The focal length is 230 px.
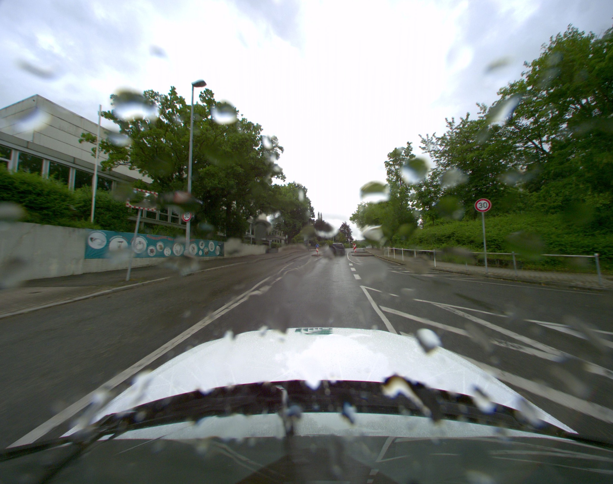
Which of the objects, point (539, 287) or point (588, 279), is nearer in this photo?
point (539, 287)

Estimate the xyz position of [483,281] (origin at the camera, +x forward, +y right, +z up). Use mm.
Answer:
(8668, 6542, -1528)

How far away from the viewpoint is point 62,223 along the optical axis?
10299mm

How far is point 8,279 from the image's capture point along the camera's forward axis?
8.66 metres

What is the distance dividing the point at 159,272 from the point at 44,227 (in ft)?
15.0

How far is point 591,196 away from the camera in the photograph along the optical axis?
30.7 feet

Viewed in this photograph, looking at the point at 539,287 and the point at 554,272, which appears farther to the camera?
the point at 554,272

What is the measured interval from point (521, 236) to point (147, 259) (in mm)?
20992

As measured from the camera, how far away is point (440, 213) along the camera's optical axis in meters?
20.6

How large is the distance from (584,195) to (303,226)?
44.4 metres

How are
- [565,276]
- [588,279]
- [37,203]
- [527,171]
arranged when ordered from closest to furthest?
[588,279] → [565,276] → [37,203] → [527,171]

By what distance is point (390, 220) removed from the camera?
2799 centimetres

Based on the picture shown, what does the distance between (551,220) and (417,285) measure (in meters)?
10.5

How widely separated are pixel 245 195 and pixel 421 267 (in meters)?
16.1

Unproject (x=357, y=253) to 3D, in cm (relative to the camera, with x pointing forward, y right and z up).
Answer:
(3315, 675, -186)

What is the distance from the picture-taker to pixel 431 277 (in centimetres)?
995

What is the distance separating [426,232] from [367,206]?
4210 centimetres

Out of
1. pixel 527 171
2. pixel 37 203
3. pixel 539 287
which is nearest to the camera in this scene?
pixel 539 287

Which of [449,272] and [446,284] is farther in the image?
[449,272]

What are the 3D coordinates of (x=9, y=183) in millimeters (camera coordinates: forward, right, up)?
(8725, -11472, 2146)

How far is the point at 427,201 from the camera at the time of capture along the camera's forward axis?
64.6 ft

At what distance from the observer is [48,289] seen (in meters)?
7.23

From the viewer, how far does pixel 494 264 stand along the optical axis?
12.2 metres
